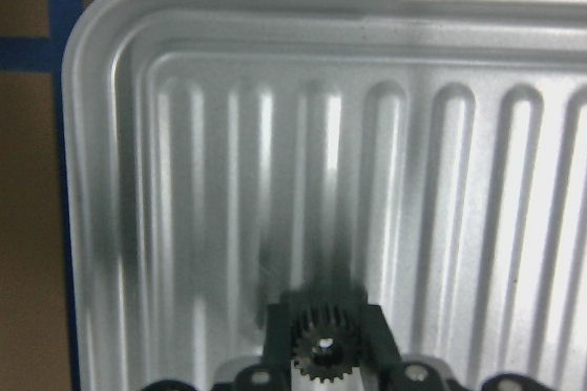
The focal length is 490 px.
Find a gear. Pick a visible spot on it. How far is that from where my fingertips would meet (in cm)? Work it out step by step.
Where the fingertips would meet: pixel (323, 335), depth ≈ 16.0 cm
Gear: pixel (326, 338), depth ≈ 14.3 cm
Forward = object depth - fingertip depth = 14.3 - 16.0 = -1.7 cm
Right of the fingertips ≈ -0.1 cm
Down from the fingertips ≈ -0.6 cm
Total distance = √(forward² + right² + down²) = √((-1.7)² + (-0.1)² + (-0.6)²) = 1.8 cm
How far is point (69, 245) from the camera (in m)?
0.156
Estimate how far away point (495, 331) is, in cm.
16.1
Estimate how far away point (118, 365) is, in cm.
16.1
